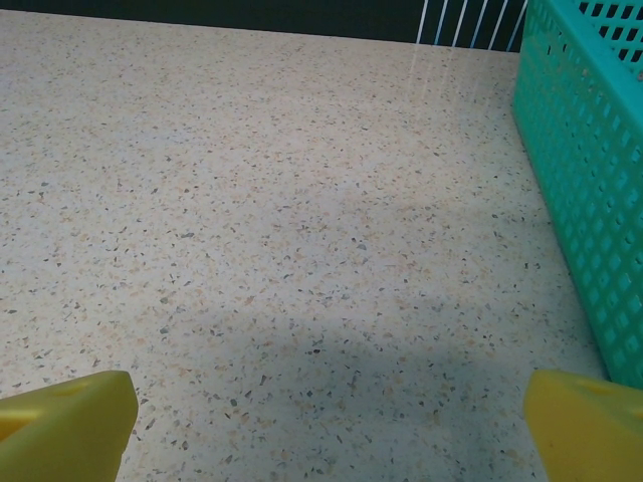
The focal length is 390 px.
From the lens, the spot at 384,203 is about 25.0 centimetres away.
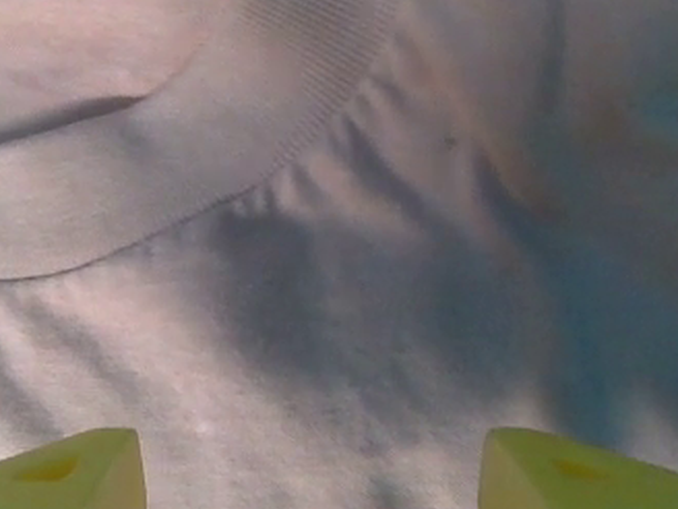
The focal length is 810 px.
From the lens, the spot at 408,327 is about 14.1 centimetres away.
